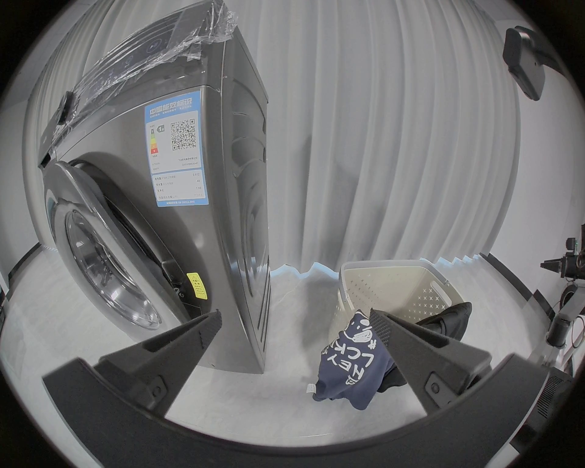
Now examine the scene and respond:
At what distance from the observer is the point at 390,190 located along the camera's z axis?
2.227ft

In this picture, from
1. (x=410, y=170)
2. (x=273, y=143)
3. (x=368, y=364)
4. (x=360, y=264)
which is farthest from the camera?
(x=410, y=170)

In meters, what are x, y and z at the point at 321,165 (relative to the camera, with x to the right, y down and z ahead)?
(0.130, -0.304, 0.667)

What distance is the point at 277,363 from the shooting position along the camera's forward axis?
486 mm

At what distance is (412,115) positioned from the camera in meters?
0.53

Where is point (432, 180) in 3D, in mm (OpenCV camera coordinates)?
(802, -307, 695)

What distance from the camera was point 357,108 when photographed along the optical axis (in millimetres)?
531

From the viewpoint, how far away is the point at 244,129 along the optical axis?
0.21 m

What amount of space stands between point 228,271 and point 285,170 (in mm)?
617

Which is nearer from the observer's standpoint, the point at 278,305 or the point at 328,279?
the point at 278,305

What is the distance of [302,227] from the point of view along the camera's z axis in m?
0.78

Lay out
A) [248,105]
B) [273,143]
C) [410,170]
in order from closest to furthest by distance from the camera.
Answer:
[248,105], [273,143], [410,170]

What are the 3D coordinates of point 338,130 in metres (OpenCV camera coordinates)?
(0.207, -0.465, 0.622)

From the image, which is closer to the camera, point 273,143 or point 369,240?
point 273,143

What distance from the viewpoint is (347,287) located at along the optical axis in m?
0.52

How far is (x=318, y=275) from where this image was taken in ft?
3.05

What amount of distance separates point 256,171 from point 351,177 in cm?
49.9

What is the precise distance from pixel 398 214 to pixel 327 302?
2.076 ft

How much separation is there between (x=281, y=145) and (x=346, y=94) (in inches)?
14.59

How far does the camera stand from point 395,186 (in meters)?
0.67

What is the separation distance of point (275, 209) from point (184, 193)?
618mm

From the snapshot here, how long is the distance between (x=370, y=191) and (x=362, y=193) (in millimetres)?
91

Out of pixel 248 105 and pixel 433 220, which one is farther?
pixel 433 220
